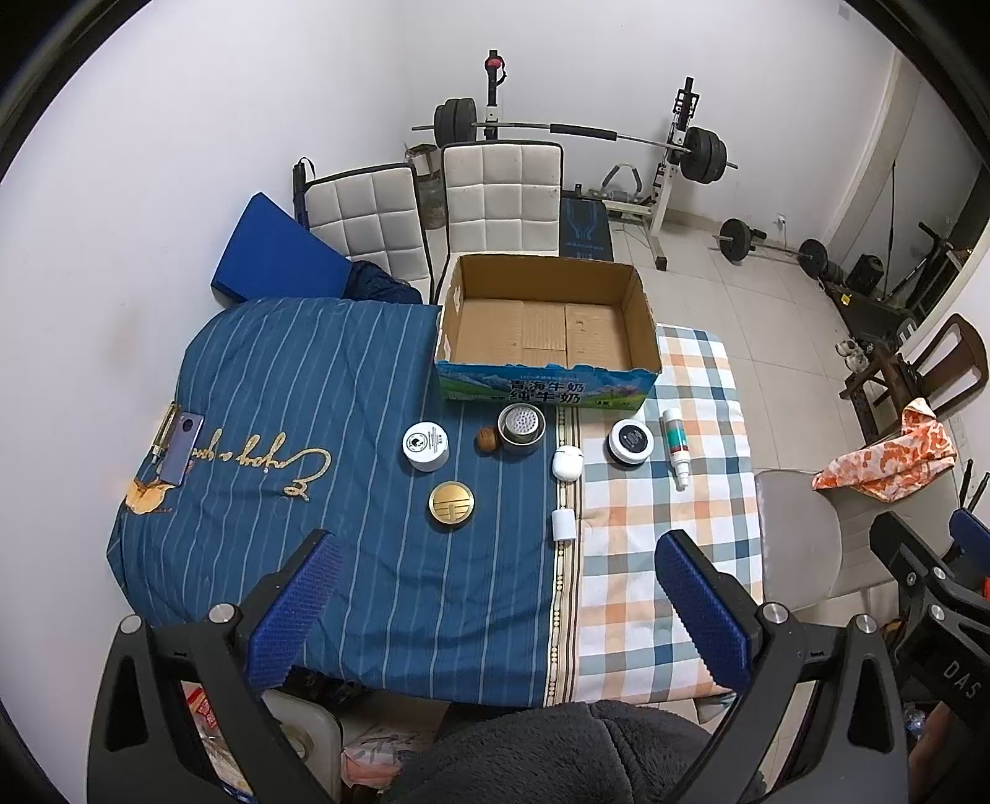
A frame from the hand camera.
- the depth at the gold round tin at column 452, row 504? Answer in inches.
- ~20.4 in
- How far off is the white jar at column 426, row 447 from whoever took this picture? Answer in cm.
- ~55.1 cm
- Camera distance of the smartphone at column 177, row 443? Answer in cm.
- ~56.7 cm
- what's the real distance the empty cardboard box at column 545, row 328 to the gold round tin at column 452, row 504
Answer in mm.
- ~368 mm
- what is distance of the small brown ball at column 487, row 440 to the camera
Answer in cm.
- ~56.8 cm
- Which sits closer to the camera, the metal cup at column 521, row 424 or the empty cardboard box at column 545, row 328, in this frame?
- The metal cup
